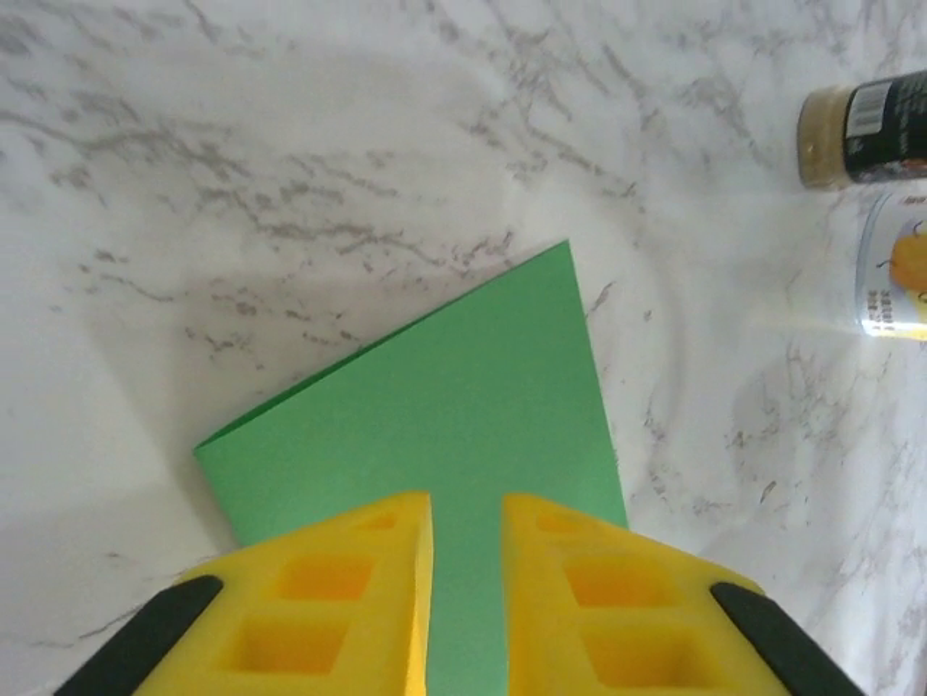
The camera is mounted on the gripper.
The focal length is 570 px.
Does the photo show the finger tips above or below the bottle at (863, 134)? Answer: below
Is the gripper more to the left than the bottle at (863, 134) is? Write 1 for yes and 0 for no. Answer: 1
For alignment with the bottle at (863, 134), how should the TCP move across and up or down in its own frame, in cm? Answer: right by 13.9, up by 4.0
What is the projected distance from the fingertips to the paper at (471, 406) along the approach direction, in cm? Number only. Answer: 3.8
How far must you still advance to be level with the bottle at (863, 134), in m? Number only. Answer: 0.145
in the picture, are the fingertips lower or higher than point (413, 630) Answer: higher
